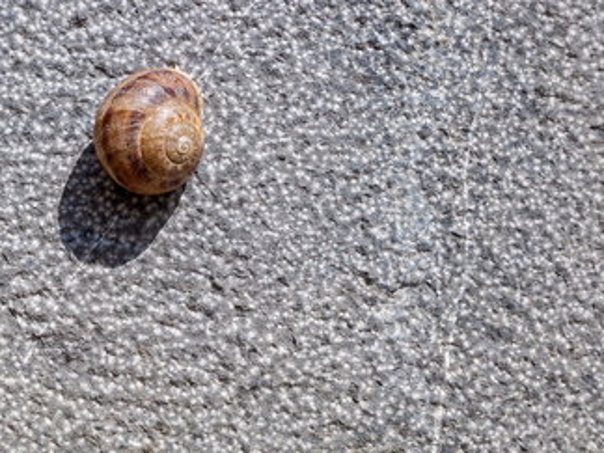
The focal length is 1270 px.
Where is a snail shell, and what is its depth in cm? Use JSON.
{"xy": [151, 131], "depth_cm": 30.8}
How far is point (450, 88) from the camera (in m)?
0.324
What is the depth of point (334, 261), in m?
0.324
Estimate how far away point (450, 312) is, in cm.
32.3
